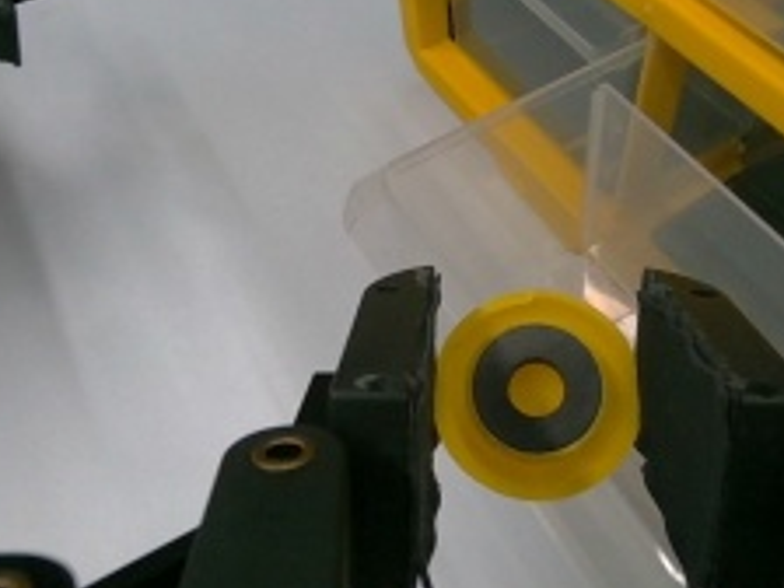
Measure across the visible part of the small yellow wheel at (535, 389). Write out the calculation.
True span ≈ 2.3 cm
Edge pixels: (535, 292), (535, 498)
Span in pixels = 498 - 292 = 206 px
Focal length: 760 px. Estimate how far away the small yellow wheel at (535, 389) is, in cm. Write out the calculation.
Depth = focal length × true span / span in pixels = 760 × 2.3 / 206 = 8.5 cm
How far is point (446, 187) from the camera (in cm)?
20.5
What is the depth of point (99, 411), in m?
0.268
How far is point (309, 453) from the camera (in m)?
0.067
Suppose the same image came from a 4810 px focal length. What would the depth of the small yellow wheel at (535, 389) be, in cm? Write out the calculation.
Depth = focal length × true span / span in pixels = 4810 × 2.3 / 206 = 53.7 cm
